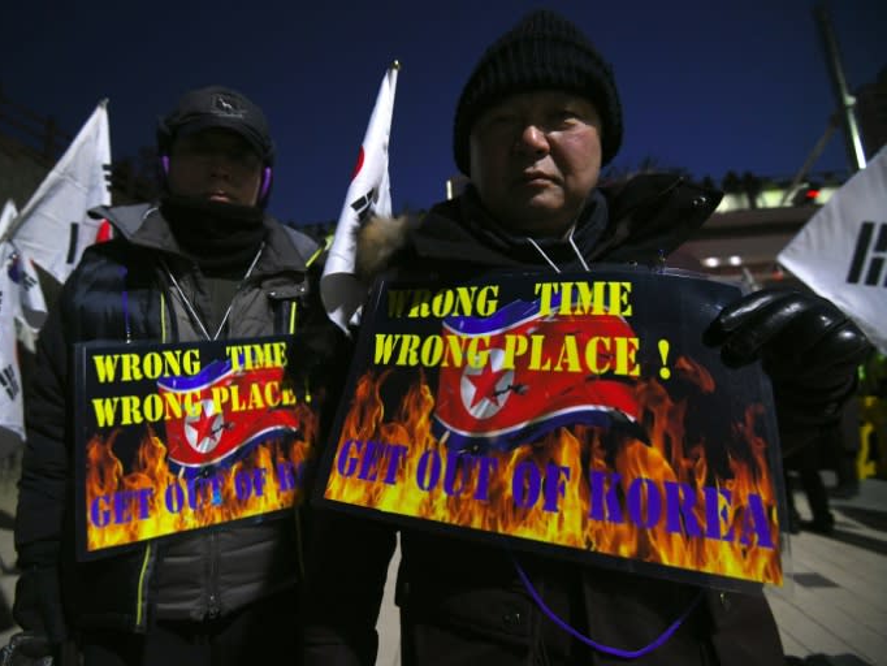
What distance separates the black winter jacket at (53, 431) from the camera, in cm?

88.9 cm.

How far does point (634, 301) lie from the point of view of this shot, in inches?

22.7 in or so.

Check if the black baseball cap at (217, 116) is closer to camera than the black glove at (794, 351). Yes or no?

no

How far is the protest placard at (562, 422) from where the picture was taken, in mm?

575 mm.

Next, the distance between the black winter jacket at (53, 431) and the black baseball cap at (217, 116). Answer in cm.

Straight line: 56.4 cm.

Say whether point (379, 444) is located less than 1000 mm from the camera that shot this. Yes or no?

yes

